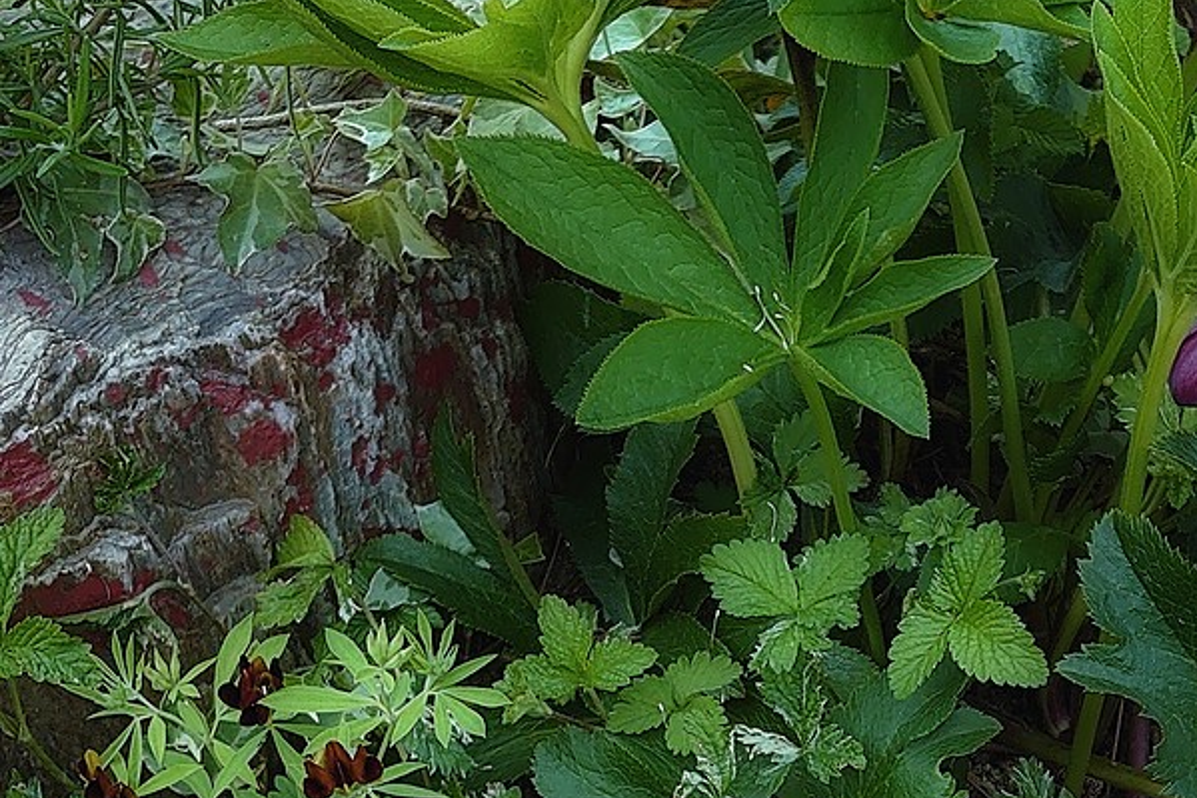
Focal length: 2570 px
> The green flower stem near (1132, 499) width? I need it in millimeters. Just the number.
6
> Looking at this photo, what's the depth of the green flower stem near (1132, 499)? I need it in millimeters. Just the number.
725
